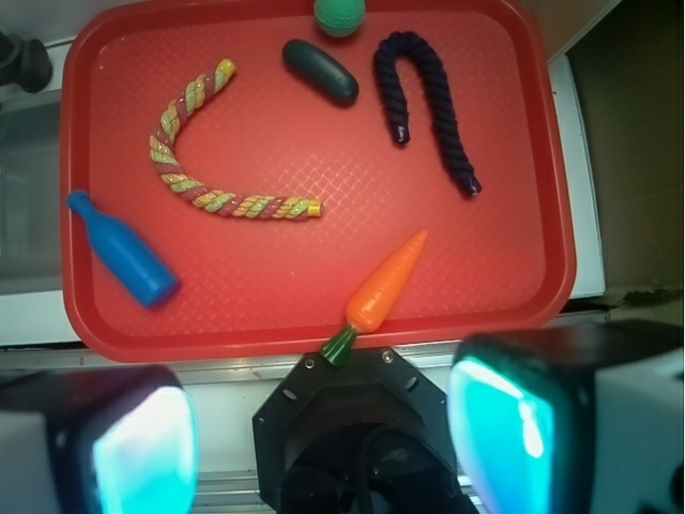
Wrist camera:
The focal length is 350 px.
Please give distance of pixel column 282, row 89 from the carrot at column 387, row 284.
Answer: Around 18.6 cm
